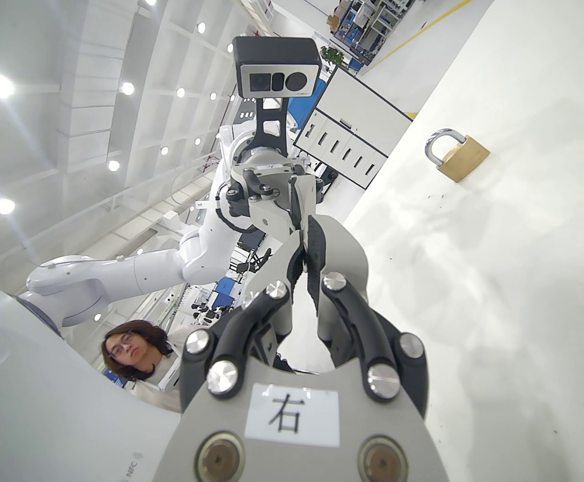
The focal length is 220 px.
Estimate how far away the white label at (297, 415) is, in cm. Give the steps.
Actual size: about 2.5 cm
Endpoints: (248, 410), (339, 420)
Apparent size = sqrt((339 - 248)^2 + (420 - 410)^2) = 92 px
Distance from the camera = focal length * actual size / apparent size = 220 * 2.5 / 92 = 6.0 cm
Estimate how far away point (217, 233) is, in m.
0.45
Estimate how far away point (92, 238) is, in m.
4.90
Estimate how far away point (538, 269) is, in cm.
14.7
